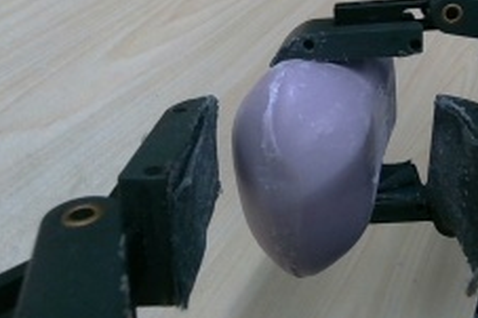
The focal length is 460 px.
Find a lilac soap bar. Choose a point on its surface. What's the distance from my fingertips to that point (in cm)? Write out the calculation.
Where the fingertips would meet: pixel (329, 127), depth ≈ 11.4 cm
Lilac soap bar: pixel (316, 112), depth ≈ 10.6 cm
Ahead = object depth - fingertip depth = 10.6 - 11.4 = -0.8 cm
Right of the fingertips ≈ -0.4 cm
Down from the fingertips ≈ -0.4 cm
Distance = √(ahead² + right² + down²) = √((-0.8)² + (-0.4)² + (-0.4)²) = 1.0 cm
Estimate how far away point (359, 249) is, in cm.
25.9
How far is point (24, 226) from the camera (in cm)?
20.4
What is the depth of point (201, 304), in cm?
21.2
